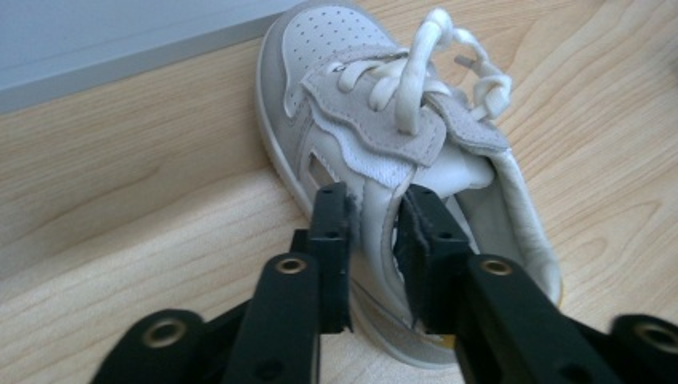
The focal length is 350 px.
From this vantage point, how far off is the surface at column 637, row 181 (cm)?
Around 20cm
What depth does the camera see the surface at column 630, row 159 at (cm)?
Around 21cm
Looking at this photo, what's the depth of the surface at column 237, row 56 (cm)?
Around 17cm
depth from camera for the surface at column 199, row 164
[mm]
Around 153mm
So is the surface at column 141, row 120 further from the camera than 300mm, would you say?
No
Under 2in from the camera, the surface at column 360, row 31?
No
